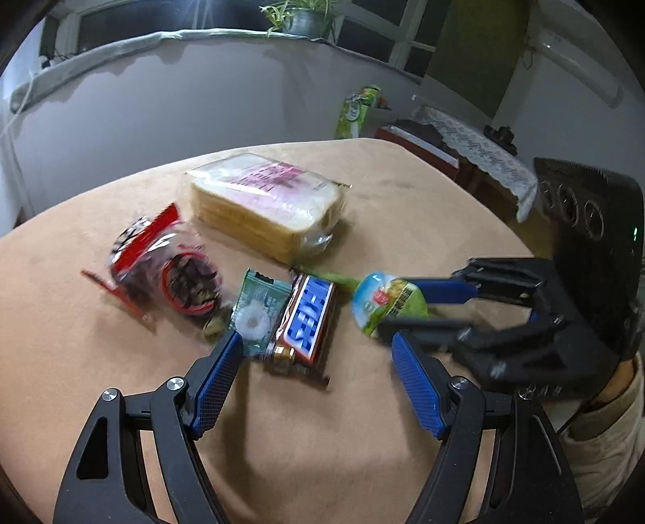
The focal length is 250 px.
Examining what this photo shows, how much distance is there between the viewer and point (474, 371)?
0.09 m

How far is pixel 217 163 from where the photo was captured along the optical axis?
0.18m

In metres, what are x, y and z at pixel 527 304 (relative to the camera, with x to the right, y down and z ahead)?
(0.138, 0.023, 0.119)

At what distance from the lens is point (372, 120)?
2.576 feet

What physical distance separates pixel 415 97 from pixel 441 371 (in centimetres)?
125.1

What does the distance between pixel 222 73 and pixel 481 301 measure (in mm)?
724

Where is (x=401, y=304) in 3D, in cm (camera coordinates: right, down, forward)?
(4.9, 2.1, 13.9)

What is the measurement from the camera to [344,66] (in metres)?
0.65

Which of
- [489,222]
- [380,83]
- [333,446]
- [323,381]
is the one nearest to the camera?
[333,446]

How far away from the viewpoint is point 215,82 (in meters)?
0.47

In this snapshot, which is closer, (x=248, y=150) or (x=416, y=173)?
(x=248, y=150)

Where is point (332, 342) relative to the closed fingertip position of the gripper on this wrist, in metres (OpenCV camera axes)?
(0.009, 0.008, 0.009)

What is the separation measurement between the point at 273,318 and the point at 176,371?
0.199ft

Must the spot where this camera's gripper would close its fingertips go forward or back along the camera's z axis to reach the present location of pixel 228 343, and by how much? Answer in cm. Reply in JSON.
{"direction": "back", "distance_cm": 3.1}

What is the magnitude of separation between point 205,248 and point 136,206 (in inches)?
3.64

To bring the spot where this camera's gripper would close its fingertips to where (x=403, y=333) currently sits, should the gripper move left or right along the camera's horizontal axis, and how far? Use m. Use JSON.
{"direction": "right", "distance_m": 0.041}

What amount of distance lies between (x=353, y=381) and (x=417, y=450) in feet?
0.19

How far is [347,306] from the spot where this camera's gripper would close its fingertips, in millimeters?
36

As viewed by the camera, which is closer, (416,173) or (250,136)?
(416,173)

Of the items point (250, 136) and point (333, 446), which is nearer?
point (333, 446)

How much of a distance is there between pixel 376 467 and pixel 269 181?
19.8cm

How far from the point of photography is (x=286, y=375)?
12.0 cm

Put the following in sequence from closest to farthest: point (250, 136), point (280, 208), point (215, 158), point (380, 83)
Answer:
point (280, 208)
point (215, 158)
point (250, 136)
point (380, 83)

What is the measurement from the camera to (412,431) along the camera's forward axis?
10.9 cm

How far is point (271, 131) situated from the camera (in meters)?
0.70

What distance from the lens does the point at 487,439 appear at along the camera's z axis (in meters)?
0.11

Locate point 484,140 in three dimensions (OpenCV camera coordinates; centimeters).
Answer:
(77.1, -59.6, 84.6)
